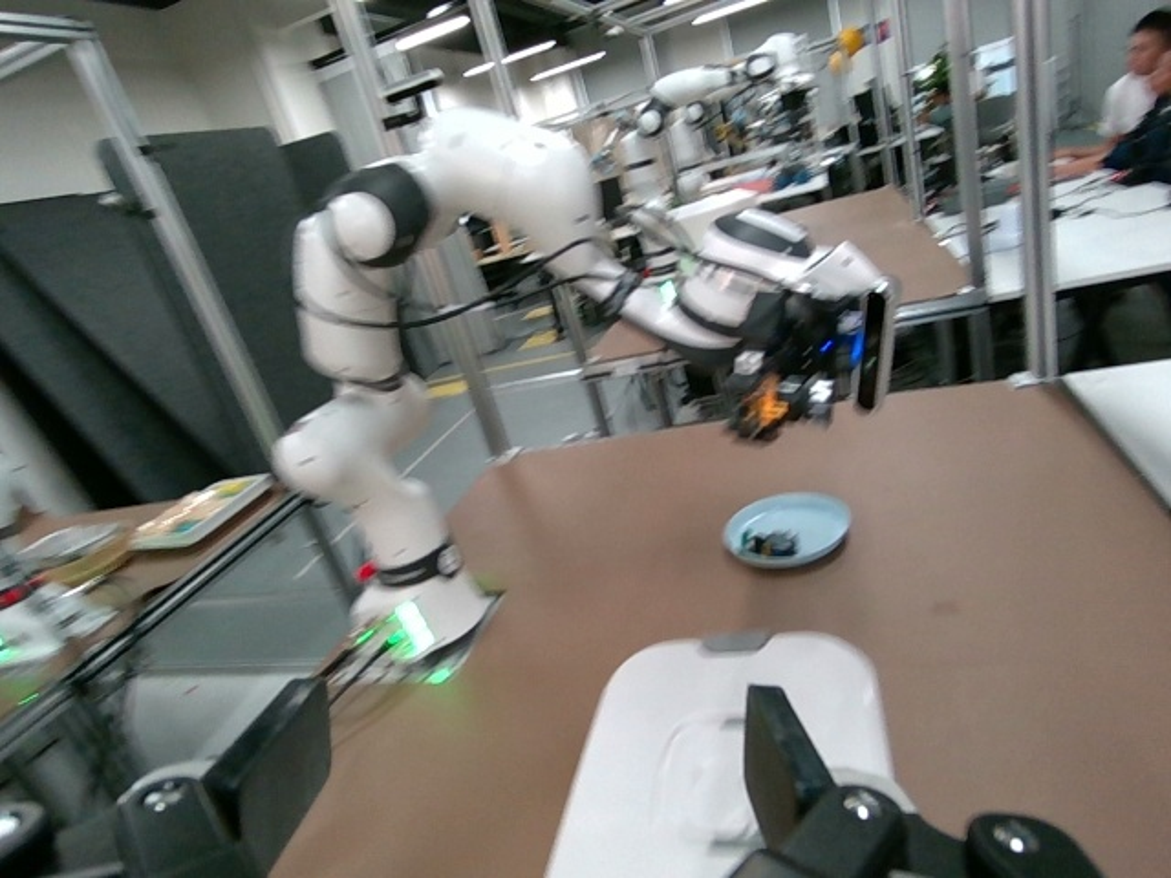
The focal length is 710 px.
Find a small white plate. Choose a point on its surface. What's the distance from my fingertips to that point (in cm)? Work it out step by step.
Where the fingertips would meet: pixel (543, 699), depth ≈ 16.4 cm
Small white plate: pixel (815, 516), depth ≈ 109.7 cm
Ahead = object depth - fingertip depth = 109.7 - 16.4 = 93.3 cm
Right of the fingertips ≈ 36.0 cm
Down from the fingertips ≈ 5.6 cm
Distance = sqrt(ahead^2 + right^2 + down^2) = sqrt(93.3^2 + 36.0^2 + 5.6^2) = 100.2 cm
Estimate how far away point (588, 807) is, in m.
0.722
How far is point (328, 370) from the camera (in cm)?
90.5
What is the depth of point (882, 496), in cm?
110.5
